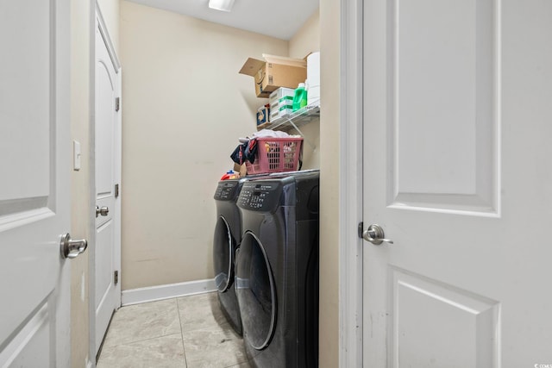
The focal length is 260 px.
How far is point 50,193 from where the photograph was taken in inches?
24.6

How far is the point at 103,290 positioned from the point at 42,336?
144 cm

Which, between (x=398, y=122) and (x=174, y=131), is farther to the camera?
(x=174, y=131)

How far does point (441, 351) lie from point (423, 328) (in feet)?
0.20

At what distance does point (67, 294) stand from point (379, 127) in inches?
42.2

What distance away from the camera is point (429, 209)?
2.37ft

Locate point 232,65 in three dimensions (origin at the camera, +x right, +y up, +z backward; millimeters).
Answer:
(-453, 1229, -2686)

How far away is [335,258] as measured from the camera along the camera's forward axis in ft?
3.34

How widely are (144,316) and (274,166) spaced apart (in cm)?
159

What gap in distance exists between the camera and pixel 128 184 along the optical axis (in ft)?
7.59

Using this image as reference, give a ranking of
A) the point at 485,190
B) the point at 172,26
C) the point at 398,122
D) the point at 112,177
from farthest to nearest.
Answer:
the point at 172,26 > the point at 112,177 > the point at 398,122 > the point at 485,190

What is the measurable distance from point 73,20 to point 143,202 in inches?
61.5

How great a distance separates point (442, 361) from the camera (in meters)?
0.69

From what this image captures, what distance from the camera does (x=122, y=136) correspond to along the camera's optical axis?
7.52ft

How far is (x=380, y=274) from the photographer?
0.87 meters

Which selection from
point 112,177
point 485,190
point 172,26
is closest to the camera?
point 485,190

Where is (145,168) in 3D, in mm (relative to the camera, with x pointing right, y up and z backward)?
(-1202, 143, -2375)

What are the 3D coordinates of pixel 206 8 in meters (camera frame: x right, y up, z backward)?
(-0.64, 1.61, -2.36)

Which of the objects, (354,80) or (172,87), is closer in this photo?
(354,80)

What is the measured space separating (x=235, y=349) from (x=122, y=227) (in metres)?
1.43

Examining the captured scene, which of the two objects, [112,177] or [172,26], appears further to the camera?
[172,26]

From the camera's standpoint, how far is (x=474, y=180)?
63 centimetres

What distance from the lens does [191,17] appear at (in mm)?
2510
